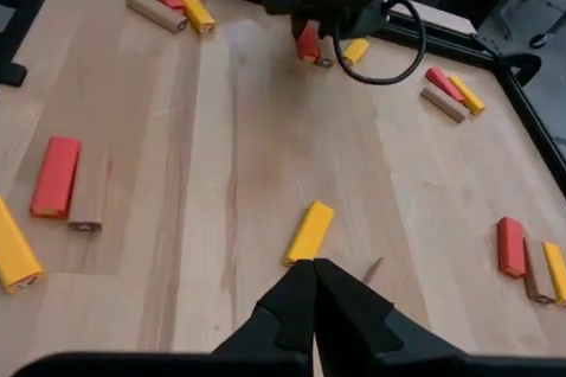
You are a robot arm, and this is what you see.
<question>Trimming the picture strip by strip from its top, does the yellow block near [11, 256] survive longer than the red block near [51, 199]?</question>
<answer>yes</answer>
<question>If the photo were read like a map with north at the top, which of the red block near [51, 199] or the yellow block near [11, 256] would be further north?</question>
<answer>the red block</answer>
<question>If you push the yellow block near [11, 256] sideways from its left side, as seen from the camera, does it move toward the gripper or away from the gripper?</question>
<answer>toward the gripper</answer>
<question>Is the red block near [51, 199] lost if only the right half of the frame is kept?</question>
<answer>yes</answer>
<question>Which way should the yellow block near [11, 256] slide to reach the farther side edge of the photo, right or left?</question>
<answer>right</answer>
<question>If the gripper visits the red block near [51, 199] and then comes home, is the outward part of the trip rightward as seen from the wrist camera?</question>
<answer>no</answer>
